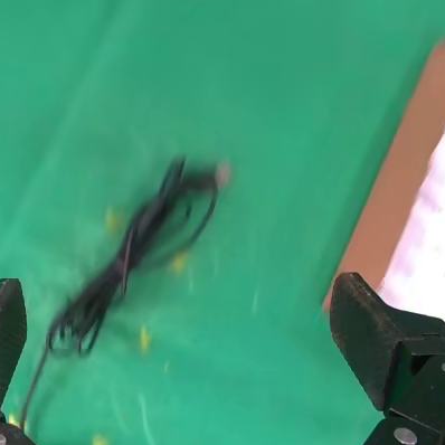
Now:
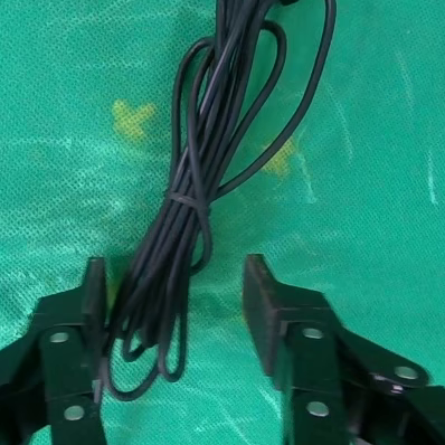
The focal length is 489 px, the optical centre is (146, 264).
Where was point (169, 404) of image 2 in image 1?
[80, 378]
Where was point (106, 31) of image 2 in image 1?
[115, 176]
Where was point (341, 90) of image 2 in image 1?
[219, 240]
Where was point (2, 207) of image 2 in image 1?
[35, 240]
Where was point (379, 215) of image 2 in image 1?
[224, 310]
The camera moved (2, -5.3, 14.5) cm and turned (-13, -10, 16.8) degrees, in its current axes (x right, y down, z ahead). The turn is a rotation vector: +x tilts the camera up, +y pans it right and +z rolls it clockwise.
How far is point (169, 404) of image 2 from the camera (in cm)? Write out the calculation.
Match in image 1: (80, 378)
Lens distortion: small
With the camera's turn undone = (80, 378) rotated by (13, 10, -16.8) degrees = (184, 267)
Disparity in y = 267 - 404 = -137 px
Pixels from centre = 267 - 264 = 3 px
Depth = (focal length · move down - pixels from centre · move ahead) / disparity = (489 · (-5.3) - 3 · 14.5) / (-137) = (-2591.7 - 43.5) / (-137) = -2635.2 / (-137) = 19.2 cm
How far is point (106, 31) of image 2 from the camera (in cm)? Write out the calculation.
Match in image 1: (115, 176)
Lens distortion: small
With the camera's turn undone = (115, 176) rotated by (13, 10, -16.8) degrees = (158, 57)
Disparity in x = 158 - 106 = 52 px
Pixels from centre = 158 - 146 = 12 px
Depth = (focal length · move right - pixels from centre · move ahead) / disparity = (489 · 2 - 12 · 14.5) / 52 = (978 - 174) / 52 = 804 / 52 = 15.5 cm
